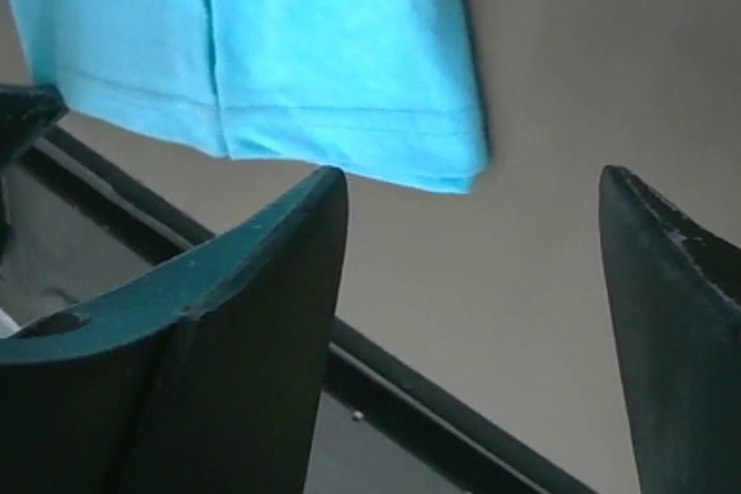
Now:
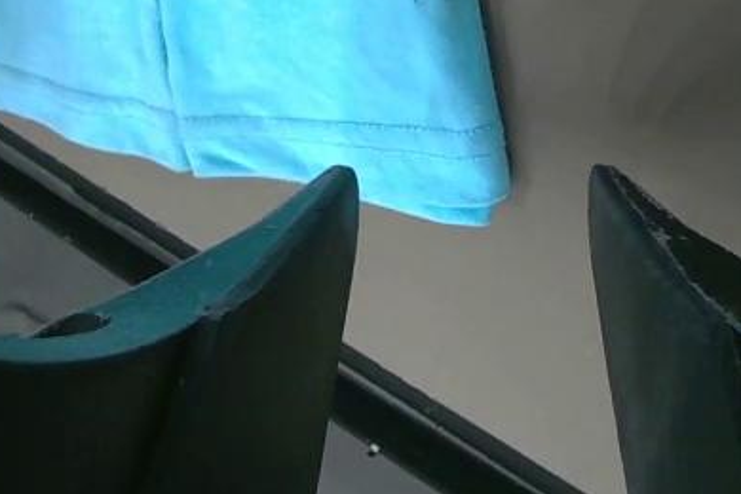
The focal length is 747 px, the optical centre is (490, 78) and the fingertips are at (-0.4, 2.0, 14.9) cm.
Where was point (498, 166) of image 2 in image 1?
[478, 142]
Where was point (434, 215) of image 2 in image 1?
[424, 185]
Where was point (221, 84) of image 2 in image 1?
[257, 80]
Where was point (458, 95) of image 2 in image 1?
[446, 84]
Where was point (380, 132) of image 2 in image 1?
[384, 116]
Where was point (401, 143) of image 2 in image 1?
[400, 125]
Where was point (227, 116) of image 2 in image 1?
[260, 107]
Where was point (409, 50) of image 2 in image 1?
[408, 47]
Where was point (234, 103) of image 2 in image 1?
[267, 96]
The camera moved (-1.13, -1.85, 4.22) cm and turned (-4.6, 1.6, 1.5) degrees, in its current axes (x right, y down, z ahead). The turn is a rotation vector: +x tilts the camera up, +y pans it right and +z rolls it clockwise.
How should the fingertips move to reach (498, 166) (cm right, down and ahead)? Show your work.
Match in image 1: (478, 142)
Lens distortion: small
Corrected for the turn = (478, 142) rotated by (4.6, -1.6, -1.5) degrees = (458, 82)
Parallax in y = 82 - 166 = -84 px
Pixels from centre = 82 - 78 = 4 px
Depth = (focal length × move down - pixels from centre × move ahead) / parallax = (747 × (-1.85) - 4 × 4.22) / (-84) = (-1381.95 - 16.88) / (-84) = -1398.83 / (-84) = 16.7 cm
Right of the camera = (x - centre x) × depth / focal length = (498 - 490) × 16.7 / 747 = 0.2 cm
Down from the camera = (y - centre y) × depth / focal length = (166 - 78) × 16.7 / 747 = 2.0 cm
Offset = (right, down, depth) - fingertips = (0.2, 2.0, 16.7) - (-0.4, 2.0, 14.9) = (0.6, 0.0, 1.8) cm
Between the fingers? maybe
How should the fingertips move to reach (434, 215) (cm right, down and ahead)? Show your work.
Match in image 1: (424, 185)
Lens distortion: small
Corrected for the turn = (424, 185) rotated by (4.6, -1.6, -1.5) degrees = (406, 127)
Parallax in y = 127 - 215 = -88 px
Pixels from centre = 127 - 78 = 49 px
Depth = (focal length × move down - pixels from centre × move ahead) / parallax = (747 × (-1.85) - 49 × 4.22) / (-88) = (-1381.95 - 206.78) / (-88) = -1588.73 / (-88) = 18.1 cm
Right of the camera = (x - centre x) × depth / focal length = (434 - 490) × 18.1 / 747 = -1.4 cm
Down from the camera = (y - centre y) × depth / focal length = (215 - 78) × 18.1 / 747 = 3.3 cm
Offset = (right, down, depth) - fingertips = (-1.4, 3.3, 18.1) - (-0.4, 2.0, 14.9) = (-1.0, 1.3, 3.2) cm
Between the fingers? no
